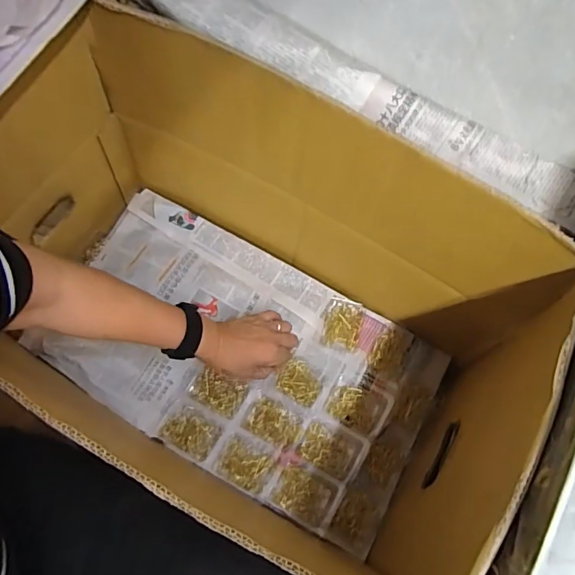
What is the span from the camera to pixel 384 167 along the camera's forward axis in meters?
0.477

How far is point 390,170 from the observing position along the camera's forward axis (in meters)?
0.475

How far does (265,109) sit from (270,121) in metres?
0.015

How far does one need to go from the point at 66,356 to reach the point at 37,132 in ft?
0.905

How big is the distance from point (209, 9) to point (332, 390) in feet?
1.597

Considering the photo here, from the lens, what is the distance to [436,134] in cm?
54.8

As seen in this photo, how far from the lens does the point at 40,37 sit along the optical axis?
43.8 cm

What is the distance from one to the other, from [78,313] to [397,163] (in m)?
0.333

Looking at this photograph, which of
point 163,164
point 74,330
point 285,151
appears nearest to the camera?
point 74,330

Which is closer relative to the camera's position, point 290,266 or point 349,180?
point 349,180

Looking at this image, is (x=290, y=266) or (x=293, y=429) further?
(x=290, y=266)

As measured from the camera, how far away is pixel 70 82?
21.85 inches

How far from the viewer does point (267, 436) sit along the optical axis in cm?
59.3

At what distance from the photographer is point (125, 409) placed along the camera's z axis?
0.581 m

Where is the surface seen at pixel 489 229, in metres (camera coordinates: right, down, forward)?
(0.196, -0.052, 0.459)

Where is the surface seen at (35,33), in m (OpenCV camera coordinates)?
(-0.231, -0.227, 0.434)

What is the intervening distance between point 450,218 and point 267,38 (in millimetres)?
288

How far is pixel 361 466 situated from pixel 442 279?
266mm

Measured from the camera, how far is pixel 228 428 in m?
0.593

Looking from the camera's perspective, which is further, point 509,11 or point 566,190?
point 566,190

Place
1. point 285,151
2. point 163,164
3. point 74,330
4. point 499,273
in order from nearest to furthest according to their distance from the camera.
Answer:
point 74,330 < point 499,273 < point 285,151 < point 163,164

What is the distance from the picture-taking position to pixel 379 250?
592 millimetres

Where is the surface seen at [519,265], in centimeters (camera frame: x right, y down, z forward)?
(23.2, -1.8, 46.9)
